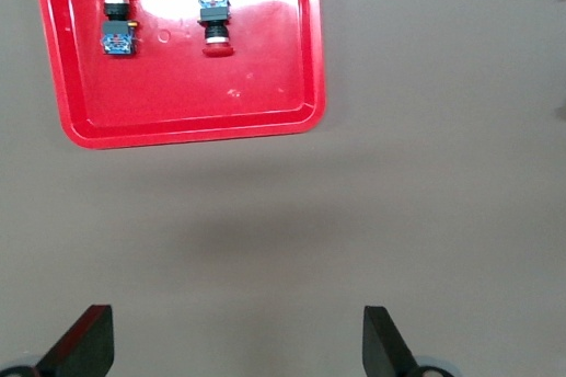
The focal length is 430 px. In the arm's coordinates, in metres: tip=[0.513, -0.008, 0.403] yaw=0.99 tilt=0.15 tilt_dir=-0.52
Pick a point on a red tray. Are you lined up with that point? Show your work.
Red tray: pixel (65, 105)
Spot straight below the gripper: (255, 133)
Error right in the image ≈ -0.234 m
Error up in the image ≈ 0.041 m
Image right, in the arm's axes = (cos(yaw), sin(yaw)) = (cos(0.99), sin(0.99)) = (0.549, 0.836)
Image up, in the arm's axes = (-sin(yaw), cos(yaw)) = (-0.836, 0.549)
Move = error right * image right + error up * image up = -0.234 * (0.549, 0.836) + 0.041 * (-0.836, 0.549) = (-0.163, -0.173) m
Goal = tip + move = (0.513, -0.008) + (-0.163, -0.173) = (0.350, -0.181) m
Length of the move = sqrt((-0.163)^2 + (-0.173)^2) = 0.238 m
Lined up (within 0.02 m)? 0.238 >= 0.02, so no
